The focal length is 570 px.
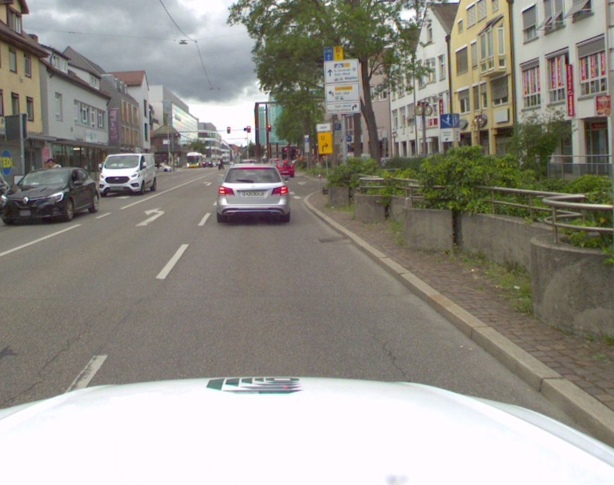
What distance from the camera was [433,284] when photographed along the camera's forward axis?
664cm

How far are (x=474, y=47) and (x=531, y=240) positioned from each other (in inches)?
1691

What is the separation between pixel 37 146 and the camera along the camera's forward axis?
112 ft

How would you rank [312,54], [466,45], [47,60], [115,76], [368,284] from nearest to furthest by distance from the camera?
1. [368,284]
2. [312,54]
3. [47,60]
4. [466,45]
5. [115,76]

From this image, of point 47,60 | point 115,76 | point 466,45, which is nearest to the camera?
point 47,60

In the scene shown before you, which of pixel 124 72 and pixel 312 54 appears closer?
pixel 312 54

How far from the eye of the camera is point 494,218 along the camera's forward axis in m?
7.54

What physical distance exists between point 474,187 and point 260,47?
24898 mm

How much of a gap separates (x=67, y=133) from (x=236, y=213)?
107 feet

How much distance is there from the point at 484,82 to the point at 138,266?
40.3 m

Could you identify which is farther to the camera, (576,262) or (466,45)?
(466,45)

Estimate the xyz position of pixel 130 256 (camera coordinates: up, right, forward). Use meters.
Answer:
(-0.22, -2.87, 8.95)

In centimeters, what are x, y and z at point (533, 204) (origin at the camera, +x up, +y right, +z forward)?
(57, 316, 848)

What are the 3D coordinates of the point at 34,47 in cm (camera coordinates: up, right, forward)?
(1179, -1686, 3205)

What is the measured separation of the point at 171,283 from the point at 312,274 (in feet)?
6.10

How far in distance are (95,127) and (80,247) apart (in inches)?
1704

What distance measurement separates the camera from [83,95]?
4429 cm

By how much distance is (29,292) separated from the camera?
21.0 ft

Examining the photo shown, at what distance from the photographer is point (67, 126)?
132ft

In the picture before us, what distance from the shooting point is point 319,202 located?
1927 cm

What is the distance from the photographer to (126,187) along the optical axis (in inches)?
980

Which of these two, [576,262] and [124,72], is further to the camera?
[124,72]

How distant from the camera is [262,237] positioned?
440 inches
